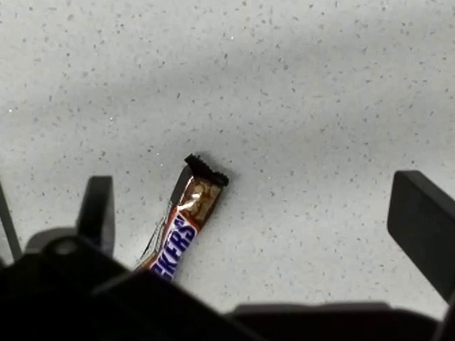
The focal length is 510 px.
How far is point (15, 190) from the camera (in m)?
0.355
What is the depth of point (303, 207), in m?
0.375
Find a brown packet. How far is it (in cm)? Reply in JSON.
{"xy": [202, 183], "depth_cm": 34.0}
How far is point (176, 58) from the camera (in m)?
0.333
